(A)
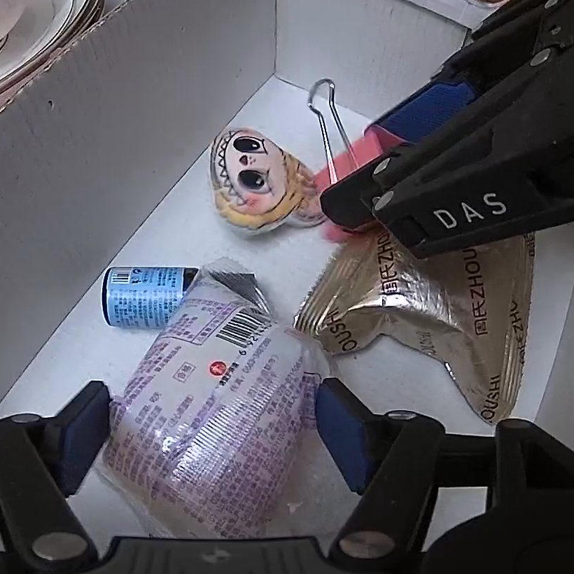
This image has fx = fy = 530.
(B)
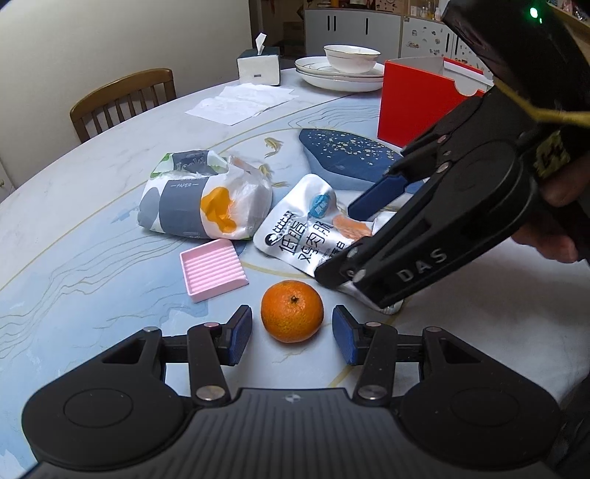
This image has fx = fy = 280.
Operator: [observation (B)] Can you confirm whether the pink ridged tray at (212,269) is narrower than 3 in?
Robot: Yes
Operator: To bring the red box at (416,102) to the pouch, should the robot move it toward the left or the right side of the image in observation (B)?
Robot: left
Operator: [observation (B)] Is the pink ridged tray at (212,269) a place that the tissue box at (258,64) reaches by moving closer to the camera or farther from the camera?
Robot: closer
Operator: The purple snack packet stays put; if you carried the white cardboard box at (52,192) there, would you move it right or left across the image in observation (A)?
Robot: right
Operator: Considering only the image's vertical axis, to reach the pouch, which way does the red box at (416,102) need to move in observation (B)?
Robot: down
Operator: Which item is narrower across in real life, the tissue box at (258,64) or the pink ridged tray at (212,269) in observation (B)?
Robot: pink ridged tray
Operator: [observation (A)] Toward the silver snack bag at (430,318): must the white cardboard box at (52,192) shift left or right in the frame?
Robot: right
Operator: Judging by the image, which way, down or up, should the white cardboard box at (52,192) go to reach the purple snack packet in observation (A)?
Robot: down
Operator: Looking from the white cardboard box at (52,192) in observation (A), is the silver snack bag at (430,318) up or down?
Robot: down
